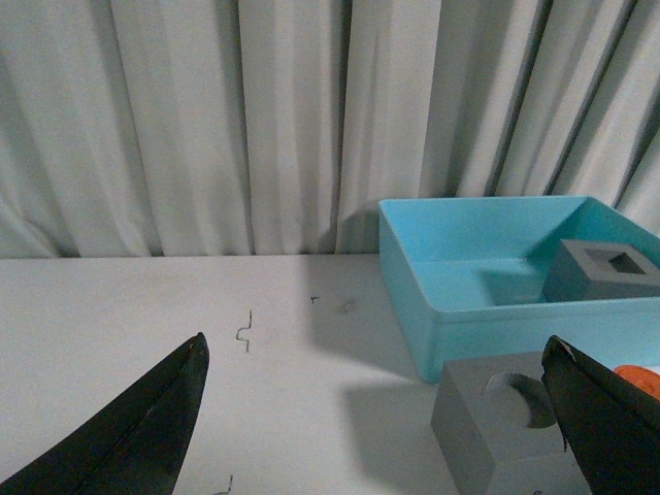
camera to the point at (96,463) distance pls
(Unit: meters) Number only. 0.062
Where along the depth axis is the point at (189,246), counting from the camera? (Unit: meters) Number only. 0.604
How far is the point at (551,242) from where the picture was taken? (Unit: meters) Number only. 0.617
